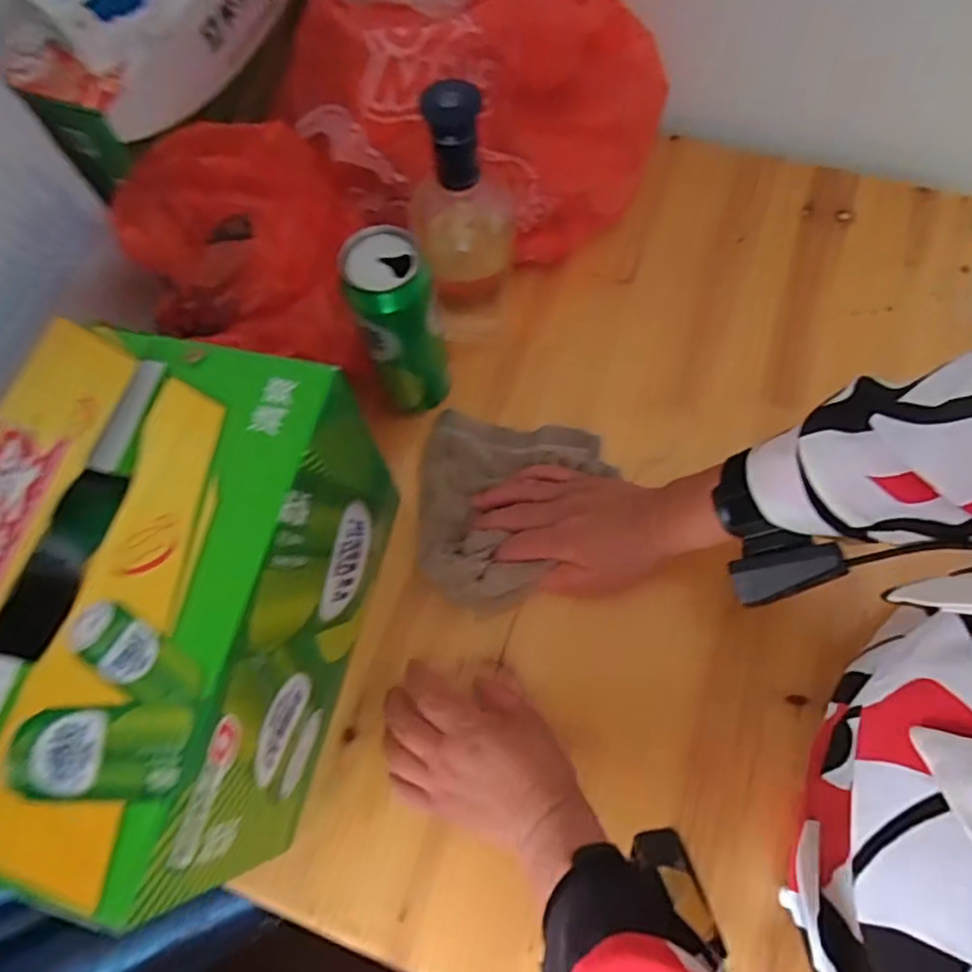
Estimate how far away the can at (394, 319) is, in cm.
50.4
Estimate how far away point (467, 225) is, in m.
0.48
